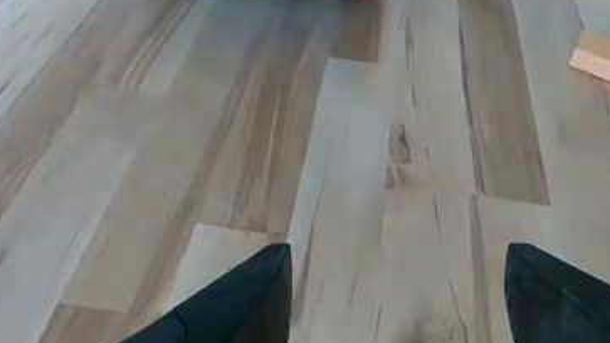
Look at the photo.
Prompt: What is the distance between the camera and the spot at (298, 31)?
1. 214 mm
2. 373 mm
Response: 2. 373 mm

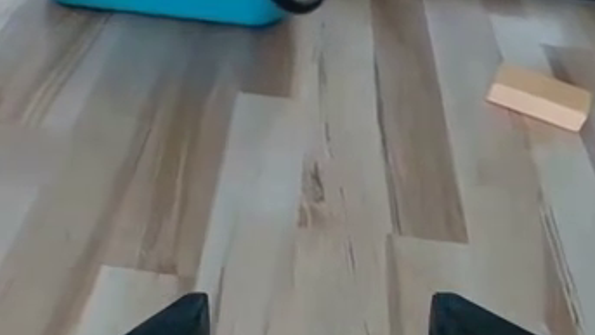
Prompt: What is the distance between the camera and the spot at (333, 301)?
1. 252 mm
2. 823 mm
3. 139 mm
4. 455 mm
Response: 1. 252 mm

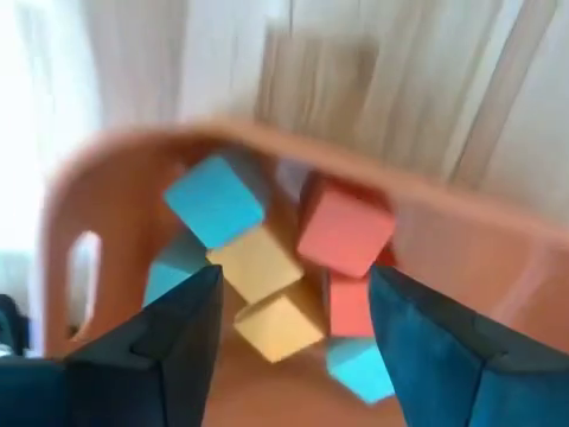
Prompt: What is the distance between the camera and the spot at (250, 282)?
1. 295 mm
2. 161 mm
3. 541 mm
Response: 2. 161 mm

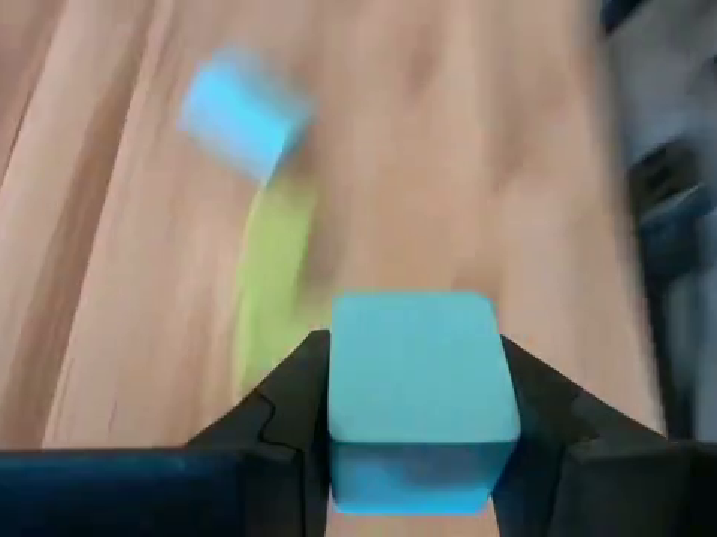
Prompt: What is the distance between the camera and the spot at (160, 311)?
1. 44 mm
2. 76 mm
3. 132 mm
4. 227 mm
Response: 4. 227 mm

